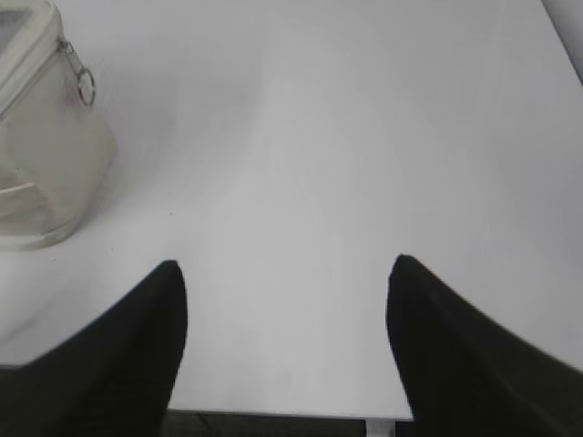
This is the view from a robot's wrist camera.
[request] The spot at pixel (557, 248) further away than the spot at pixel (196, 382)? True or false?
[reply] true
[request] Is the spot at pixel (189, 379) farther from the camera than the spot at pixel (559, 242), or is it the other way around?
[reply] Of the spot at pixel (189, 379) and the spot at pixel (559, 242), the one farther from the camera is the spot at pixel (559, 242).
[request] How far away from the viewer does the spot at pixel (400, 188) sit (meters)?
[reply] The estimated depth of the spot at pixel (400, 188) from the camera is 0.406 metres.
[request] Distance of the spot at pixel (107, 377) from the lens (meters)?
[reply] The spot at pixel (107, 377) is at a depth of 0.071 metres.
[request] Estimate how far from the lens the spot at pixel (308, 352) is. Report lengths in meters.
[reply] The distance between the lens and the spot at pixel (308, 352) is 0.328 metres.
[request] how far is it the spot at pixel (559, 242) to the spot at pixel (557, 248)
Report lengths in meters.
[reply] The actual distance between the spot at pixel (559, 242) and the spot at pixel (557, 248) is close to 0.007 metres.
